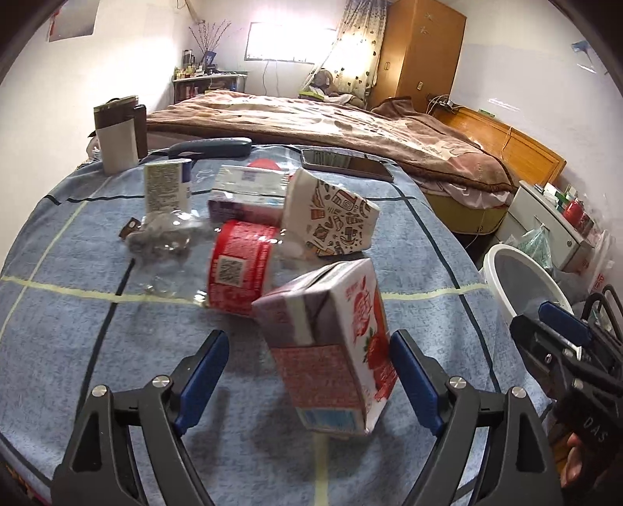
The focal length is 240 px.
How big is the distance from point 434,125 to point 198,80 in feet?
7.34

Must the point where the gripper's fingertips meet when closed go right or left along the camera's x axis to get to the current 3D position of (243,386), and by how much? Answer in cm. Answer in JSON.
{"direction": "left", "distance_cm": 3.7}

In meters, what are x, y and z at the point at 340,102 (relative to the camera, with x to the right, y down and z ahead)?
(0.331, -1.685, 1.993)

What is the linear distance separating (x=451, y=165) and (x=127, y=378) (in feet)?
3.47

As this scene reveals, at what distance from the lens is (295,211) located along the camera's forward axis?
21.2 cm

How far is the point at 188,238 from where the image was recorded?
0.19m

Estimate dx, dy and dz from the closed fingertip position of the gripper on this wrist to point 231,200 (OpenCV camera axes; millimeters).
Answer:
(-48, -78, 9)

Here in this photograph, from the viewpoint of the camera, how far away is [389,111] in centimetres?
166.2

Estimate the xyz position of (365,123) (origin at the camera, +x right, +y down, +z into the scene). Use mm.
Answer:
(346, -884, 1234)

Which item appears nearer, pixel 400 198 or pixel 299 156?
pixel 400 198

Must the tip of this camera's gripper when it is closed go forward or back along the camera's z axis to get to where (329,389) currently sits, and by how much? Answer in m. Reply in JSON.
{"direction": "back", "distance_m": 0.043}

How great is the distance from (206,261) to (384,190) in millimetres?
259

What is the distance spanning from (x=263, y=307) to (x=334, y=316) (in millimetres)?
27

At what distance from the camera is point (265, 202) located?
0.14 m

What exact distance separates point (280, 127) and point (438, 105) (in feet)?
5.53

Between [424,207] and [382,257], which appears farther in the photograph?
[424,207]

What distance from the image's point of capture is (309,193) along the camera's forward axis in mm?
191

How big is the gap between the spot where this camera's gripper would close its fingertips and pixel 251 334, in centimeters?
4.1

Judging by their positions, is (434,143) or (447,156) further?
(434,143)

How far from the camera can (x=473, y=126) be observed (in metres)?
1.24

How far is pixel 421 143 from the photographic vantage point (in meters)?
1.11

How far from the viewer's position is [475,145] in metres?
1.10

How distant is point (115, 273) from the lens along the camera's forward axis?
0.523ft

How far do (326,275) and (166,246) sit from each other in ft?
0.53

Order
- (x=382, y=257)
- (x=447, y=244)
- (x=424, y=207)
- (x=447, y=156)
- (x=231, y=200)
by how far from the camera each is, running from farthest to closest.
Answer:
(x=447, y=156), (x=424, y=207), (x=447, y=244), (x=382, y=257), (x=231, y=200)

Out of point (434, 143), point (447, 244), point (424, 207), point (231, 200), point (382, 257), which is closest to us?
point (231, 200)

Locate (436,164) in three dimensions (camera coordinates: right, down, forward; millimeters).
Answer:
(481, -392, 750)
